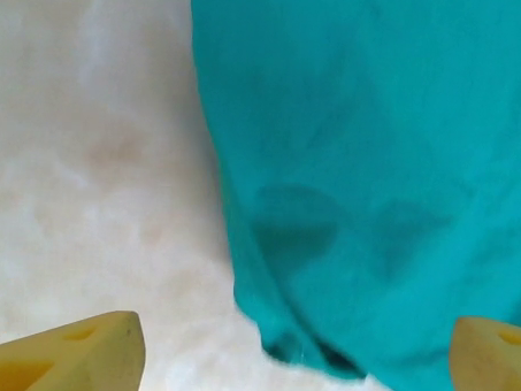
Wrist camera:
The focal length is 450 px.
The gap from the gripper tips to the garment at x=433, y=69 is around 17 cm.
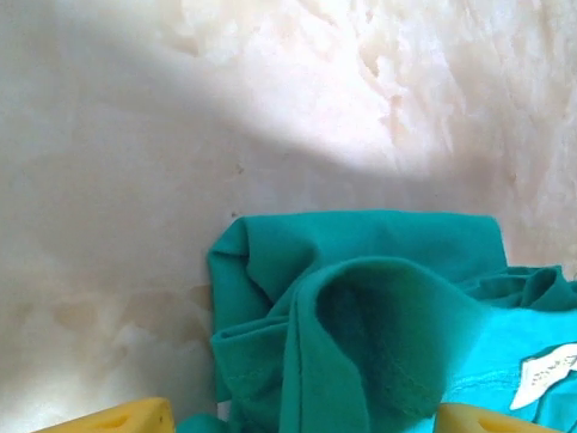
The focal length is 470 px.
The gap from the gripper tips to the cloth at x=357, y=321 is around 3 cm.
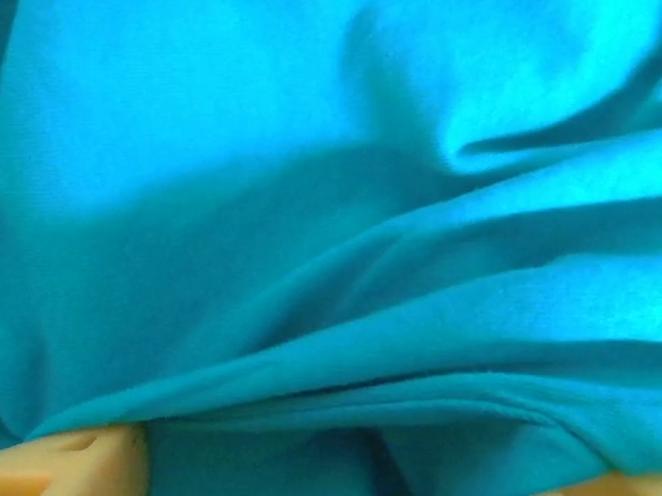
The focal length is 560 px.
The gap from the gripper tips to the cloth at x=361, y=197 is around 4 cm.
